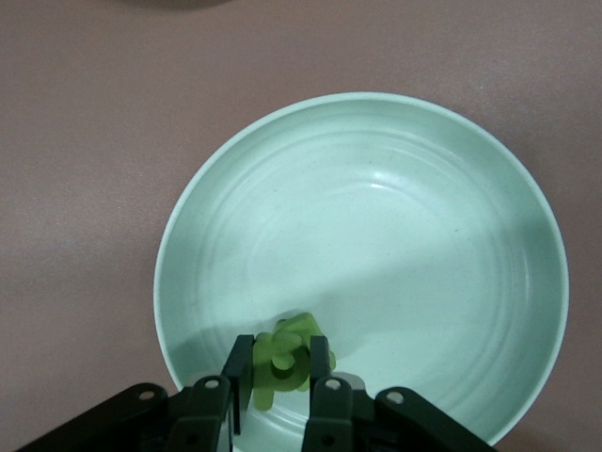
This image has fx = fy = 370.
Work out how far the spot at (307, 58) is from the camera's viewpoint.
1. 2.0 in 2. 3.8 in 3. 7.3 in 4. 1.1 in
3.
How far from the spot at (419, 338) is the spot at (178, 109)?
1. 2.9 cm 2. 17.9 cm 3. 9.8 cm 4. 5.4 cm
2.
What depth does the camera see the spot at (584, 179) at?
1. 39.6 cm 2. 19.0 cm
2.
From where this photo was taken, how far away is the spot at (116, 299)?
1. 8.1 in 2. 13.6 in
1.
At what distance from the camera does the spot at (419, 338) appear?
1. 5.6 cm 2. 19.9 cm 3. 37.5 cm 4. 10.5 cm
2.
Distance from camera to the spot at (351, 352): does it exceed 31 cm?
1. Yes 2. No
2.
